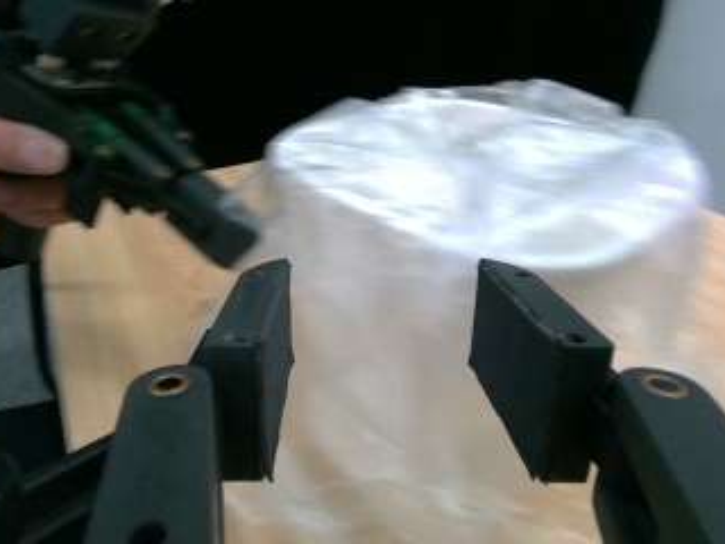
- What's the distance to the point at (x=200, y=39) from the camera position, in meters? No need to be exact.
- About 1.07 m
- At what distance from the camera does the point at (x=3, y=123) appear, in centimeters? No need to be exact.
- About 18 cm
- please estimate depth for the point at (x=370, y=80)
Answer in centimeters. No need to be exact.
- About 135 cm
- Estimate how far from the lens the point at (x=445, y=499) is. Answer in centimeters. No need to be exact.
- About 23 cm
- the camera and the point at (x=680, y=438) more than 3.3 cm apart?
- Yep
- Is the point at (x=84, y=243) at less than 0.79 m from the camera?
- Yep
